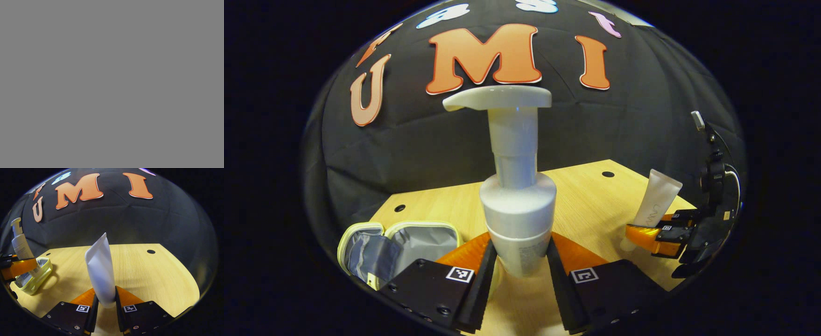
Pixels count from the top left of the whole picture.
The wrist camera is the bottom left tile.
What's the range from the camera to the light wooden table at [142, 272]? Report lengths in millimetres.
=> 264 millimetres
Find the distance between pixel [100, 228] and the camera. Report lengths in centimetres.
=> 46 centimetres
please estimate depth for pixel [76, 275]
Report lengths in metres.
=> 0.27 metres
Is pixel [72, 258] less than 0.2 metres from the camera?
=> nope
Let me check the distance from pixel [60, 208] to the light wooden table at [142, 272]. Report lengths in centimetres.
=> 66 centimetres
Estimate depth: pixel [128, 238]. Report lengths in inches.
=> 20 inches
